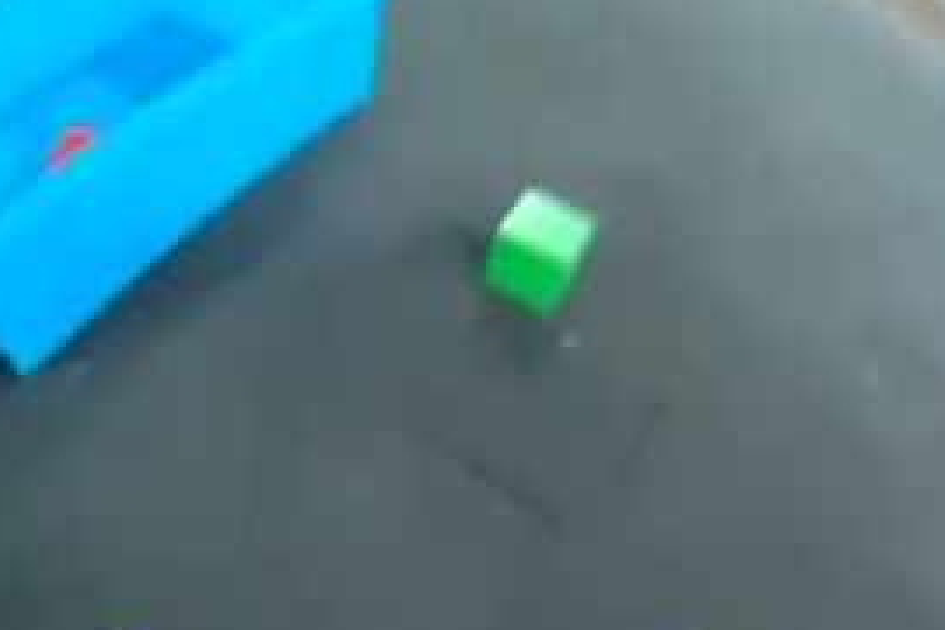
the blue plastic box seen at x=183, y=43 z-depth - 14 in.
